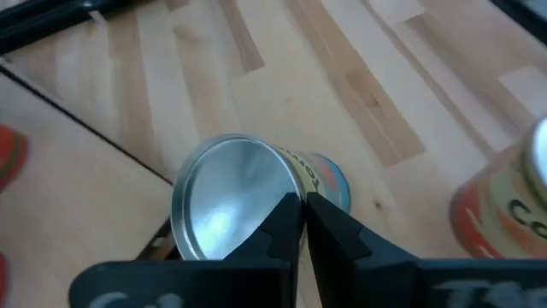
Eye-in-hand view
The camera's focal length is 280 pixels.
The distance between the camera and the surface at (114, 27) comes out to 37 cm.
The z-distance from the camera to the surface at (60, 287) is 18 cm.
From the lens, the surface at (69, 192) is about 21 cm away.
